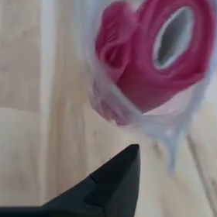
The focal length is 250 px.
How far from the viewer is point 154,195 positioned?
0.824ft

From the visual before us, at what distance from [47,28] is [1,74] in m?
0.10

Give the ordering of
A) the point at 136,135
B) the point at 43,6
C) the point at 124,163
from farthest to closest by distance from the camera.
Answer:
the point at 43,6, the point at 136,135, the point at 124,163

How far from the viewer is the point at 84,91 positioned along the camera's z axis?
30.5 centimetres

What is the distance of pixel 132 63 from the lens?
0.304 ft

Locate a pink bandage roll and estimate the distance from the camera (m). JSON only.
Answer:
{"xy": [144, 47], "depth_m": 0.091}

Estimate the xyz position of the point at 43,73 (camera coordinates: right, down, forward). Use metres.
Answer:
(-0.070, -0.039, 0.299)

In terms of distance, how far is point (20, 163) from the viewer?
230 millimetres

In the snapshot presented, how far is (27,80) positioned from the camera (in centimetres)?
28.6

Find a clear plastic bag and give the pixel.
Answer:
(179, 128)

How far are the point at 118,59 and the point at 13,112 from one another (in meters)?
0.19

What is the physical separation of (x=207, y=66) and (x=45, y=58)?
0.25 m

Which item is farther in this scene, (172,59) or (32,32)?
(32,32)

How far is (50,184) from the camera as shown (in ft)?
0.74

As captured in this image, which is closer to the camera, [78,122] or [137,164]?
[137,164]

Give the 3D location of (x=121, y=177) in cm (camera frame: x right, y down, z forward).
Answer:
(0.4, 2.0, 7.5)

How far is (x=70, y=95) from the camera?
29.3 cm

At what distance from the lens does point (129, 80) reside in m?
0.10

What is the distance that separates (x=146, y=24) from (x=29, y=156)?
0.596 ft
